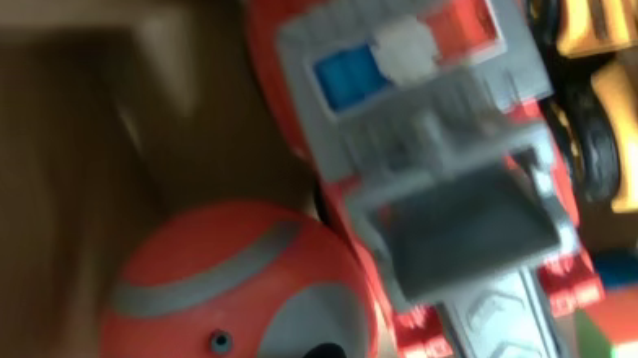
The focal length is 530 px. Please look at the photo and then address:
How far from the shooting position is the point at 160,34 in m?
0.155

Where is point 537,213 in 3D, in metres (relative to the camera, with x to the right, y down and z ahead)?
(0.034, 0.005, 0.080)

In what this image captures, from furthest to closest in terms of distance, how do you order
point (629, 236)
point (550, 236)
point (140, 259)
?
point (629, 236)
point (140, 259)
point (550, 236)

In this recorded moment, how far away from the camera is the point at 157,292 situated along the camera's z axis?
9.4 cm

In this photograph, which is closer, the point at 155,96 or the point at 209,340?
the point at 209,340

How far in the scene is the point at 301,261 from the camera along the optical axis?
0.097 metres

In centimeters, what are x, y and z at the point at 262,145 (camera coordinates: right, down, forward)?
(-1.7, -1.0, 16.0)

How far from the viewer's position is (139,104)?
0.526 ft

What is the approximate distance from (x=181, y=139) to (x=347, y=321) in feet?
0.293

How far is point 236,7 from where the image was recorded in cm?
15.1

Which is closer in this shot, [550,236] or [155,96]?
[550,236]

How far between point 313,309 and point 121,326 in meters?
0.034

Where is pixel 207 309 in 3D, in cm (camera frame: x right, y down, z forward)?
(-1.9, 2.3, 9.1)

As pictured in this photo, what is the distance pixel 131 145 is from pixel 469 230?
111 mm

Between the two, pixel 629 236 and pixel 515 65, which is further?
pixel 629 236

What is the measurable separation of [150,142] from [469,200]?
0.109m

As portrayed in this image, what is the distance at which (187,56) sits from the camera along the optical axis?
156 millimetres

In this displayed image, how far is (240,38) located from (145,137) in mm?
42

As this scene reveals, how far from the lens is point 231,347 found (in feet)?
0.293

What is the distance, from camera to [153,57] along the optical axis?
0.515 feet

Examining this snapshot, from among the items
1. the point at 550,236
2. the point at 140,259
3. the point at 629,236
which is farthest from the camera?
the point at 629,236

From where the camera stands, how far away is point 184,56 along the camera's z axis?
0.156 m

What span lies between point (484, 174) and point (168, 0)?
0.327 ft
